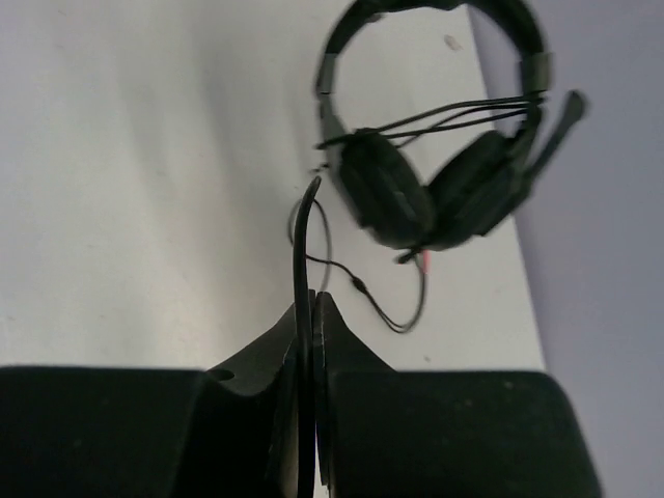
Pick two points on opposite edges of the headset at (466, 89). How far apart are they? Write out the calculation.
Actual size ≈ 16.7 cm
Endpoints: (330, 173), (544, 42)
Size in the image = √((544 - 330)² + (173 - 42)²) = 251 px
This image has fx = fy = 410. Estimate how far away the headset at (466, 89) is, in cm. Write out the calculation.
Distance = focal length · actual size / size in the image = 410 · 16.7 / 251 = 27.3 cm
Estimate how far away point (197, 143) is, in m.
0.420
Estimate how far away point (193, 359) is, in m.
0.390
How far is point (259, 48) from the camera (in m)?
0.468
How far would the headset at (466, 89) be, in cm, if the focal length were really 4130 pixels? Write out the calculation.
Distance = focal length · actual size / size in the image = 4130 · 16.7 / 251 = 274.8 cm
